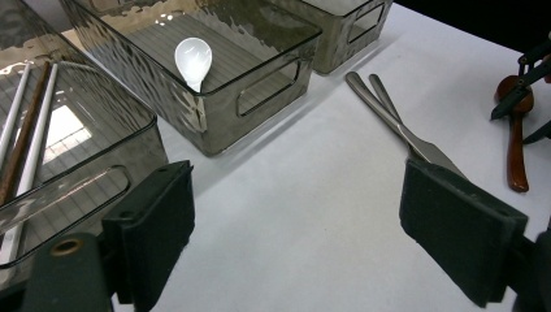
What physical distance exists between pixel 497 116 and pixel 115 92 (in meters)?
0.397

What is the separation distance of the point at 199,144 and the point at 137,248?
0.661ft

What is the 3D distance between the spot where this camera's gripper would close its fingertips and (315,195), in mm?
143

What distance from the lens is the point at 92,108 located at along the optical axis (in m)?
0.288

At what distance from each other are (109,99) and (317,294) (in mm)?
234

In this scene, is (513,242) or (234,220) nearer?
(513,242)

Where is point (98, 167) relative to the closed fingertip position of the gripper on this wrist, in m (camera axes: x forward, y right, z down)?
(0.056, -0.117, -0.001)

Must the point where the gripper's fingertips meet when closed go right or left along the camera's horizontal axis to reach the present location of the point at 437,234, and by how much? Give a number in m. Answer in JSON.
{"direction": "right", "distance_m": 0.037}

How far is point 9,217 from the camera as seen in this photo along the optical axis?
0.479 feet

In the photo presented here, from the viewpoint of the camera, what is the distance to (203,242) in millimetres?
216

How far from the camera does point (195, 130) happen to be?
9.73 inches

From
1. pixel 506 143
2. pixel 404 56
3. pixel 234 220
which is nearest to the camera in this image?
pixel 234 220

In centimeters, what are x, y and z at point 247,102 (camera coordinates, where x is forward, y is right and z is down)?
(31.1, -3.1, -6.0)

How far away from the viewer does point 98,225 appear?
198 millimetres

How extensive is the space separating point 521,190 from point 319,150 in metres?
0.198

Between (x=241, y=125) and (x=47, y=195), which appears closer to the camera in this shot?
(x=47, y=195)

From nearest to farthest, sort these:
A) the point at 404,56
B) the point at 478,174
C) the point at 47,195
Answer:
1. the point at 47,195
2. the point at 478,174
3. the point at 404,56

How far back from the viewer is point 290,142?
286 mm

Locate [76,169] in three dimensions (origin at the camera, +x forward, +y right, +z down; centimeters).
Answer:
(15.9, -11.3, 0.8)

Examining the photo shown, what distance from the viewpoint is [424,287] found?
0.691 feet

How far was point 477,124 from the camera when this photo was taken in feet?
1.078

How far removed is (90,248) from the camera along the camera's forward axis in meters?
0.059

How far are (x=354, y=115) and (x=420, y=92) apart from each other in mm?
107

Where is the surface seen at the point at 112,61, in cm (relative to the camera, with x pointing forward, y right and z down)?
(30.2, -17.6, -10.2)

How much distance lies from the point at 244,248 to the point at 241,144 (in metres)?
0.103

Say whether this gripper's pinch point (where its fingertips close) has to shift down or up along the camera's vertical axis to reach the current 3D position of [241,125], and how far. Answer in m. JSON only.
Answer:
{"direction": "up", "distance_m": 0.036}

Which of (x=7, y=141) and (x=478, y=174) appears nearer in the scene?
(x=7, y=141)
